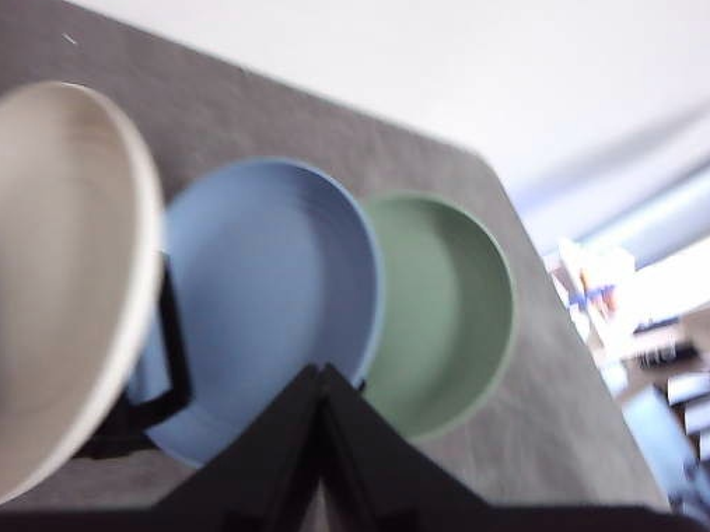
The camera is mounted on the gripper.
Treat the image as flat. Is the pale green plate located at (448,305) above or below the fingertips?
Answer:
In the image, the pale green plate located at (448,305) is above the fingertips.
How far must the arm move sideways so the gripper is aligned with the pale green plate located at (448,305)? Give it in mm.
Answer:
Around 101mm to the right.
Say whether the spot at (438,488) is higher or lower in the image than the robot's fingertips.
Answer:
The spot at (438,488) is lower in the image.
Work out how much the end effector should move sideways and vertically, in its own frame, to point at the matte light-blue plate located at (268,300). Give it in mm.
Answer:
You'd move 34mm to the left and 103mm down.
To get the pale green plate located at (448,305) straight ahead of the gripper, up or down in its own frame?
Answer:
It's down.
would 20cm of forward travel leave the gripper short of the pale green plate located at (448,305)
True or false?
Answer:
True
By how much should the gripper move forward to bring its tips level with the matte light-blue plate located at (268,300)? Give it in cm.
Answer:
27.1cm forward.
